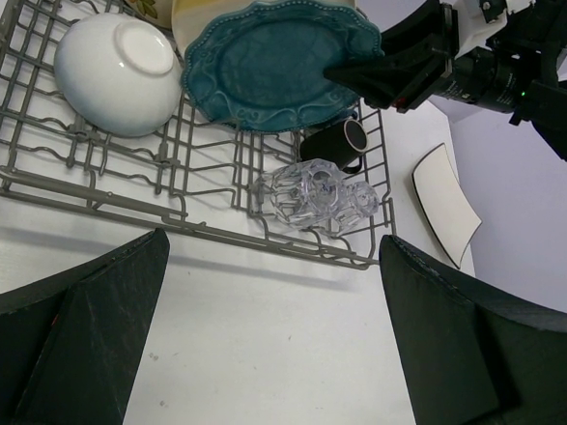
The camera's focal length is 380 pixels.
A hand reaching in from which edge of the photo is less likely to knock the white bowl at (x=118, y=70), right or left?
right
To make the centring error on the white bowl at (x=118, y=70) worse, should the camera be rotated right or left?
right
